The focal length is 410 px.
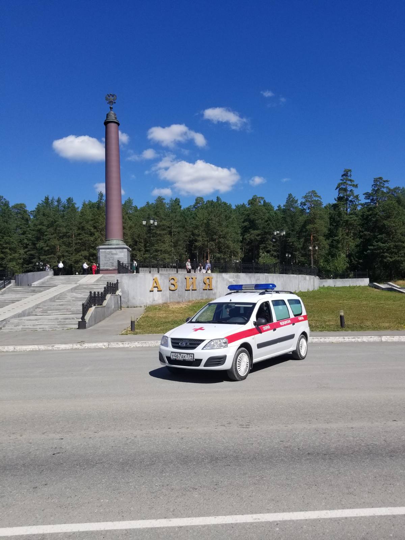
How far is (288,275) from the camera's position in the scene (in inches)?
1622

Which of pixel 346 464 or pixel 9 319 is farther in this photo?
pixel 9 319

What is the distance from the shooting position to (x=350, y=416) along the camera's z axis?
19.5ft

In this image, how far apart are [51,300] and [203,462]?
850 inches

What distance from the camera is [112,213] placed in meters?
34.5

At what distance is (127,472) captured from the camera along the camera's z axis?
13.6 feet

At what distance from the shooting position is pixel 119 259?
33.8 m

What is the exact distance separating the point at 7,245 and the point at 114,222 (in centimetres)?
5159

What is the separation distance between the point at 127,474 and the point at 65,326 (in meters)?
16.0

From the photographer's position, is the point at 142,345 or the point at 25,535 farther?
the point at 142,345

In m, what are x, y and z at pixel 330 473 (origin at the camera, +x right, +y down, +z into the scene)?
(1.26, 1.99, 4.06)

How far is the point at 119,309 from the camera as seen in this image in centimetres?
2612

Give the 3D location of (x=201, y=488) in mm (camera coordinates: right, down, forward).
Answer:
(-11, 2003, 3791)

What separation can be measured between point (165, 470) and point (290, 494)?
49.4 inches

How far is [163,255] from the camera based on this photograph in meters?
77.4

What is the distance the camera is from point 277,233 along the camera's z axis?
1949 inches

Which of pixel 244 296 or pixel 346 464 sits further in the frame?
pixel 244 296

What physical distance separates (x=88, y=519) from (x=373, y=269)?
80.6 m

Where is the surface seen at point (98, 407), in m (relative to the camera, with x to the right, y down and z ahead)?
(-1.68, 2.21, 6.65)

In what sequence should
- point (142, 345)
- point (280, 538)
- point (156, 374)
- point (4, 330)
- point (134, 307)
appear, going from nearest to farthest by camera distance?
point (280, 538) → point (156, 374) → point (142, 345) → point (4, 330) → point (134, 307)

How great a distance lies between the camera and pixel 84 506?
11.6ft

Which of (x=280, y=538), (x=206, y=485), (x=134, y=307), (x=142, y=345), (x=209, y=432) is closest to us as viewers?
(x=280, y=538)

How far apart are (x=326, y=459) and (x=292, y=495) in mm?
922
